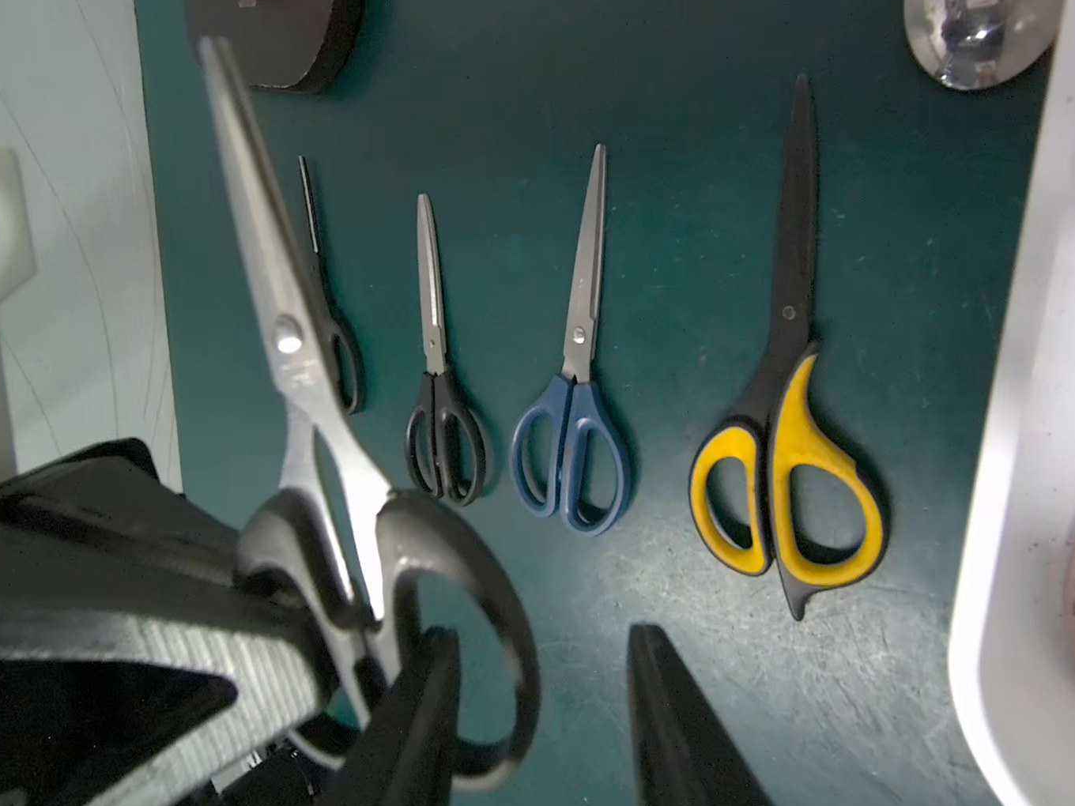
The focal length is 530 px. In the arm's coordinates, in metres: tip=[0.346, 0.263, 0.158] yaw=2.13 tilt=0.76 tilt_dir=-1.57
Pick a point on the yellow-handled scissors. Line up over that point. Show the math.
Yellow-handled scissors: at (767, 434)
Spot straight below the gripper: (766, 484)
Gap right in the image ≈ -0.001 m
Gap up in the image ≈ 0.017 m
Image right, in the arm's axes = (cos(yaw), sin(yaw)) = (cos(2.13), sin(2.13)) = (-0.531, 0.848)
Image up, in the arm's axes = (-sin(yaw), cos(yaw)) = (-0.848, -0.531)
Move = gap right × image right + gap up × image up = -0.001 × (-0.531, 0.848) + 0.017 × (-0.848, -0.531) = (-0.014, -0.010) m
New position = tip + move = (0.346, 0.263) + (-0.014, -0.010) = (0.332, 0.253) m
Distance to move = √((-0.014)² + (-0.010)²) = 0.017 m
Lined up before the move (within 0.02 m)? 0.017 < 0.02, so yes
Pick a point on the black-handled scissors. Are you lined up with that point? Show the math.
Black-handled scissors: at (445, 437)
Spot straight below the gripper: (766, 484)
Gap right in the image ≈ -0.172 m
Gap up in the image ≈ -0.007 m (measured parallel to the ground, though from here the point appears above the landing spot)
Image right, in the arm's axes = (cos(yaw), sin(yaw)) = (cos(2.13), sin(2.13)) = (-0.531, 0.848)
Image up, in the arm's axes = (-sin(yaw), cos(yaw)) = (-0.848, -0.531)
Move = gap right × image right + gap up × image up = -0.172 × (-0.531, 0.848) + (-0.007) × (-0.848, -0.531) = (0.097, -0.142) m
New position = tip + move = (0.346, 0.263) + (0.097, -0.142) = (0.443, 0.121) m
Distance to move = √(0.097² + (-0.142)²) = 0.172 m
Lined up (within 0.02 m)? 0.172 ≥ 0.02, so no
